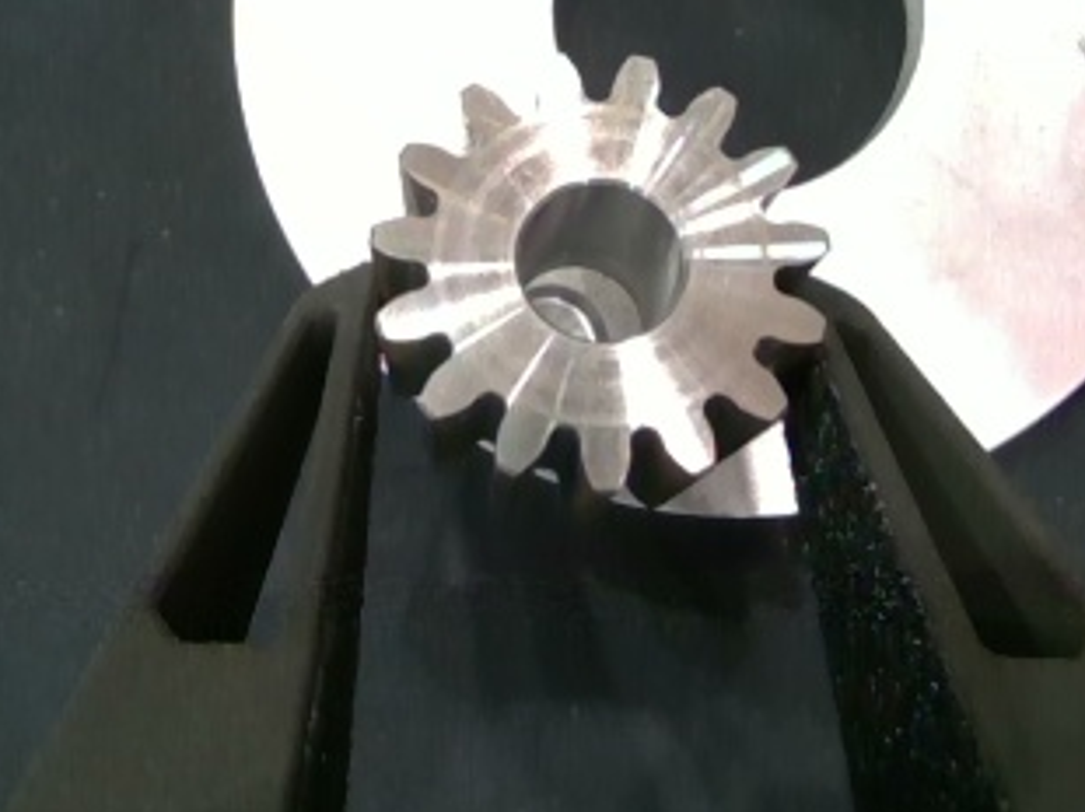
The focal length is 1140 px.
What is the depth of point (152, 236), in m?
0.160
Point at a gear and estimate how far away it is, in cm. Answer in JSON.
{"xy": [593, 260], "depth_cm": 12.1}
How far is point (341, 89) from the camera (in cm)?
15.3
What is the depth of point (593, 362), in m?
0.103
